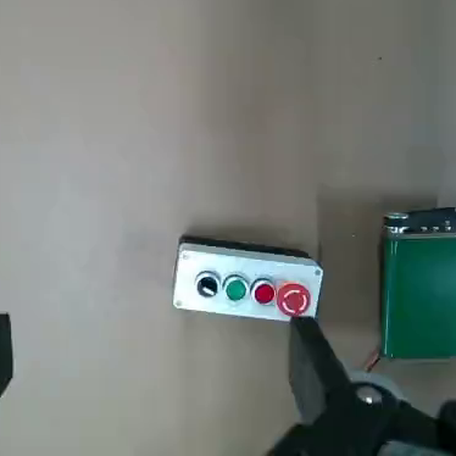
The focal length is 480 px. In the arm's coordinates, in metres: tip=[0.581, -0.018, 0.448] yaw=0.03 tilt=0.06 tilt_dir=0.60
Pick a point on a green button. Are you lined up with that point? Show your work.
Green button: at (234, 285)
Going straight down, the gripper lands at: (161, 176)
Offset right in the picture ≈ 0.084 m
Offset up in the picture ≈ -0.120 m
Picture right, in the arm's axes = (cos(yaw), sin(yaw)) = (cos(0.03), sin(0.03)) = (1.000, 0.030)
Picture up, in the arm's axes = (-sin(yaw), cos(yaw)) = (-0.030, 1.000)
Move = offset right * picture right + offset up * picture up = 0.084 * (1.000, 0.030) + (-0.120) * (-0.030, 1.000) = (0.088, -0.117) m
Target = tip + move = (0.581, -0.018) + (0.088, -0.117) = (0.669, -0.135) m
Distance to move = sqrt(0.088^2 + (-0.117)^2) = 0.146 m
Lined up (within 0.02 m)? 0.146 >= 0.02, so no
